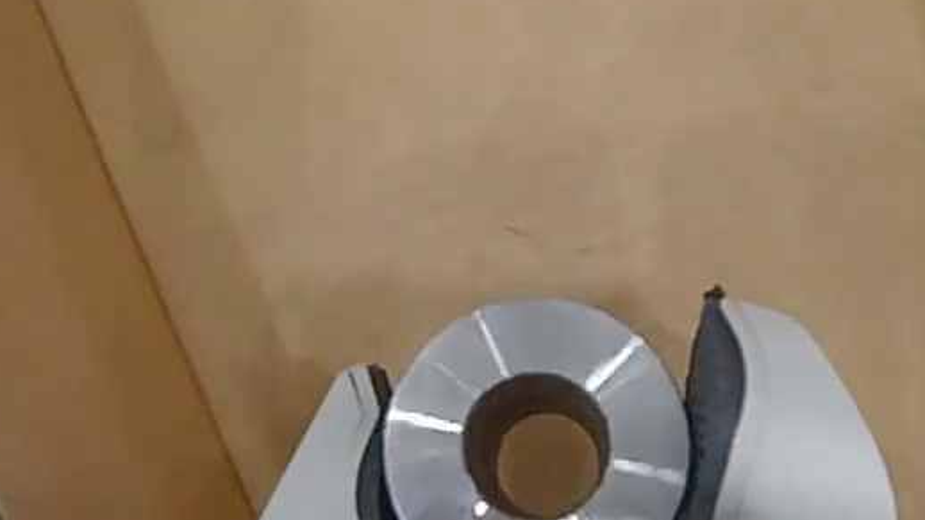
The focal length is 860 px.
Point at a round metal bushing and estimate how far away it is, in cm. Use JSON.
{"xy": [508, 376], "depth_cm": 10.9}
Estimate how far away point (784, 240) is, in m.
0.164
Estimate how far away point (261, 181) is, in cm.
16.9
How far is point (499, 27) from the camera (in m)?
0.163
